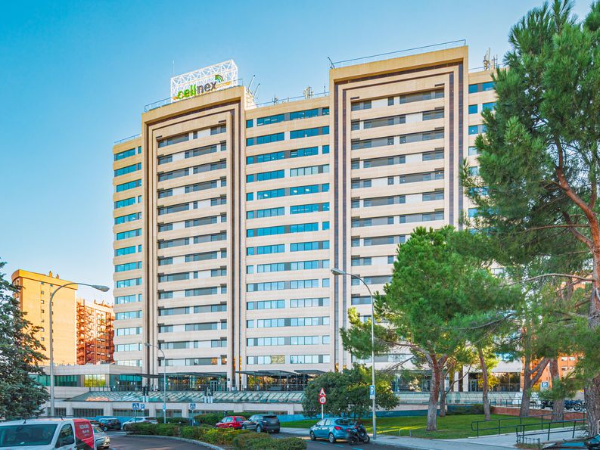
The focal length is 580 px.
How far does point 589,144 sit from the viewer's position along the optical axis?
17978mm

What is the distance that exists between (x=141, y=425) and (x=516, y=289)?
3059 cm

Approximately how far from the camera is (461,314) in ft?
68.7

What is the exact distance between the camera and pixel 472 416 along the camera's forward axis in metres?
48.1

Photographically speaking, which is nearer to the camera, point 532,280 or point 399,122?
point 532,280

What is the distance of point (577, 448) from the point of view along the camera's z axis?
13.6 m

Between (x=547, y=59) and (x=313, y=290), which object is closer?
(x=547, y=59)

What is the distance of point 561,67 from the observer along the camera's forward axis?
56.5 feet

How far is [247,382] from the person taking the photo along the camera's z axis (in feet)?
258

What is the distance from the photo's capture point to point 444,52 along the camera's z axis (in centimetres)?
7380

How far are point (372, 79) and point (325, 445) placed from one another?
187 feet

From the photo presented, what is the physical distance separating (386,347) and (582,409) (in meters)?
27.4

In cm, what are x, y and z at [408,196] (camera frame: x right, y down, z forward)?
(1399, -369, 7412)

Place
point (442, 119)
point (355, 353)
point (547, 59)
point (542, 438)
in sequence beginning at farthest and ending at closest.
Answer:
point (442, 119), point (355, 353), point (542, 438), point (547, 59)

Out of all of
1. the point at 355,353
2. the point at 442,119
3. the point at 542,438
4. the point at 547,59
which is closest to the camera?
the point at 547,59

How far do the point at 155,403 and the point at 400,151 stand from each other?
46.1 meters

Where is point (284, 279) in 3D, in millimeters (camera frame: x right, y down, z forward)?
(-2141, 7347, 77877)

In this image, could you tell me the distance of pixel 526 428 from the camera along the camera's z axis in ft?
108

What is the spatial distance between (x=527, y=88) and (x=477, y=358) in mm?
28849

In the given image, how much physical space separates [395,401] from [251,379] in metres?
35.1

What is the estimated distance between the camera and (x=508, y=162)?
725 inches

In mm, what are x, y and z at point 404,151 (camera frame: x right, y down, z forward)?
(13510, -9496, 74678)

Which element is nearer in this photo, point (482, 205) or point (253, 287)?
point (482, 205)
